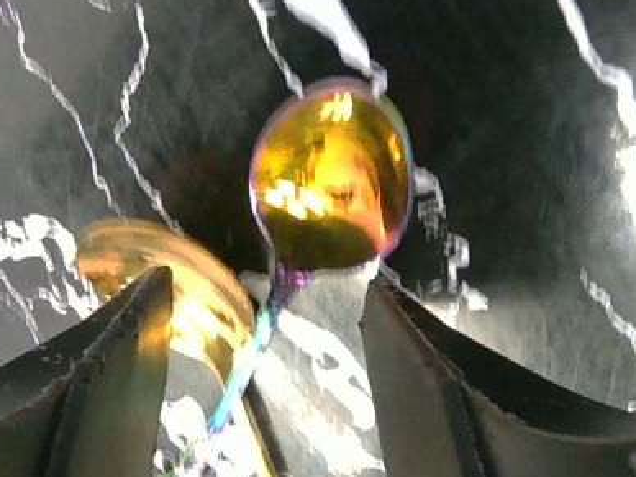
closer to camera: point <264, 197> or point <246, 348>?
A) point <264, 197>
B) point <246, 348>
A) point <264, 197>
Not the pixel distance, the real one: how far is point <182, 100> from point <548, 405>?
A) 1 centimetre
B) 5 centimetres
C) 10 centimetres
D) 3 centimetres
C) 10 centimetres
please estimate depth for point <548, 405>
A) 22 centimetres
B) 8 centimetres
C) 38 centimetres
D) 13 centimetres
B) 8 centimetres
Point <464, 81> and point <145, 118>: which of them is farther from the lens?
A) point <464, 81>
B) point <145, 118>
B) point <145, 118>
How far into the scene is point <182, 100>, counting from the camera?
A) 7 centimetres
B) 4 centimetres
C) 14 centimetres
C) 14 centimetres
Find the distance between point <51, 299> and the camera.
A) 19 centimetres
B) 30 centimetres
A) 19 centimetres
Point <145, 118> is how far from point <464, 81>?
A) 4 centimetres
B) 7 centimetres
B) 7 centimetres
